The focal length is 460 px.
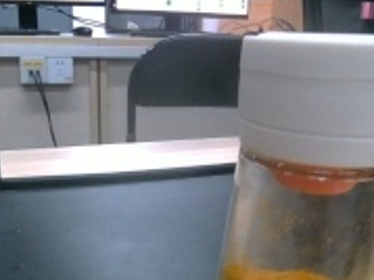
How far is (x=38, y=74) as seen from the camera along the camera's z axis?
151.3 centimetres

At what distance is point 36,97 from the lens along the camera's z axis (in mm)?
1531

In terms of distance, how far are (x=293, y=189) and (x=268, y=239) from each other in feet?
0.076

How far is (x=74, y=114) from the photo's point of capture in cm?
159.1

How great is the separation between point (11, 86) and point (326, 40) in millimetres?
1480

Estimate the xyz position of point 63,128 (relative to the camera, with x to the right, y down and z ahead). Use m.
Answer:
(-0.433, -0.039, 1.588)

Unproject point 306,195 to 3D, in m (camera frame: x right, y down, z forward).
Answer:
(0.043, 0.020, 0.167)

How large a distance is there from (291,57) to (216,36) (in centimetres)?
96.3

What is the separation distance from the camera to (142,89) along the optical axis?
1.145 m

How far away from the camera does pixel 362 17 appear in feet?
5.197

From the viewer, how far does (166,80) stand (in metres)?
1.138

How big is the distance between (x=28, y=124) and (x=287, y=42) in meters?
1.490

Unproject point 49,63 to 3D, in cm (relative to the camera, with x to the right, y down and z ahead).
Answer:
(-45.9, -25.1, 151.9)

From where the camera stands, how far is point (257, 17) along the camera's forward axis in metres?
2.340

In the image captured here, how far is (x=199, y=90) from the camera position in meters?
1.177

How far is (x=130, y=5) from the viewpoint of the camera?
6.270 feet

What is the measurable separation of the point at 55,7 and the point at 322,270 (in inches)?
74.25

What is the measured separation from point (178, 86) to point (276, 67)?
1.002 m
